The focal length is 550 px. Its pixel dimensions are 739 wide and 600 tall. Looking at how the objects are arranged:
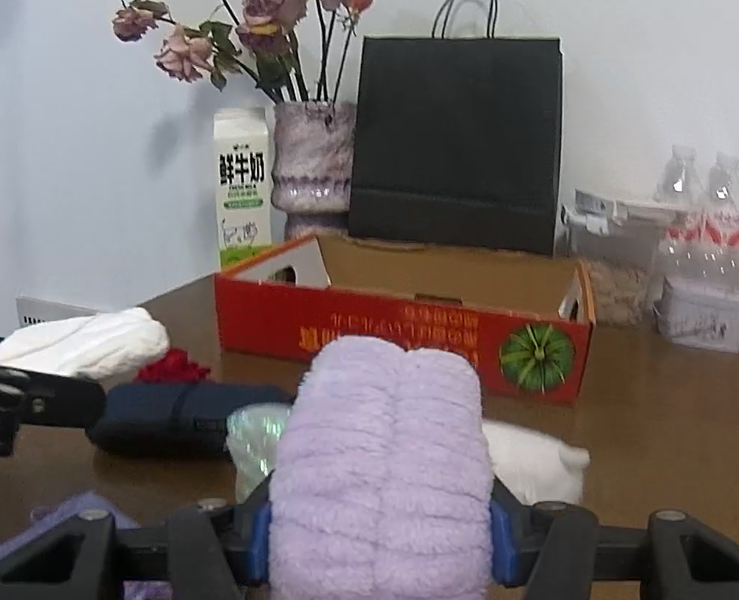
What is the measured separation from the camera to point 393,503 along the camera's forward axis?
0.10 meters

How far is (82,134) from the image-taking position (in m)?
0.98

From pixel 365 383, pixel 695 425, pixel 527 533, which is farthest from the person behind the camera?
pixel 695 425

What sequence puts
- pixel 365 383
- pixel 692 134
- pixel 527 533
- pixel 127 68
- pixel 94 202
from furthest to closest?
1. pixel 94 202
2. pixel 127 68
3. pixel 692 134
4. pixel 365 383
5. pixel 527 533

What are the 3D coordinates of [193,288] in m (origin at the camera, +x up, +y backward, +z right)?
(0.018, -0.706, -0.233)

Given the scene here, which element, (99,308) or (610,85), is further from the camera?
(99,308)

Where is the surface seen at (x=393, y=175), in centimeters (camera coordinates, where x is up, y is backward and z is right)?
(15.4, -66.6, 2.8)

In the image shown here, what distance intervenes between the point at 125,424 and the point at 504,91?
1.681ft

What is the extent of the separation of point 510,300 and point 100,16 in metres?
0.94

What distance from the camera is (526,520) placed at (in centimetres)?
9.6

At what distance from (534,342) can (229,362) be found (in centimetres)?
26.3

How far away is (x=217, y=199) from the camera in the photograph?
2.258 ft

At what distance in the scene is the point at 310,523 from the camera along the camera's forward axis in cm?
9.6

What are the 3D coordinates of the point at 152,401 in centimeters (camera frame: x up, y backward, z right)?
(-6.6, -34.8, -14.8)

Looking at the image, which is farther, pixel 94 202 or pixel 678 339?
pixel 94 202

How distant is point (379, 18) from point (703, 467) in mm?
692

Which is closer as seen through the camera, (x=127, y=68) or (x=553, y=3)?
(x=553, y=3)

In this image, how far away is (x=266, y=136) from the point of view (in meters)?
0.68

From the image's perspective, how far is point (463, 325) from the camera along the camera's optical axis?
0.42 m

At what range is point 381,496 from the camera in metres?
0.10

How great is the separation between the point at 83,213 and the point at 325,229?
24.84 inches

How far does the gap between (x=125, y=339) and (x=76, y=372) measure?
0.081ft

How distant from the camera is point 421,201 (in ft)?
2.16
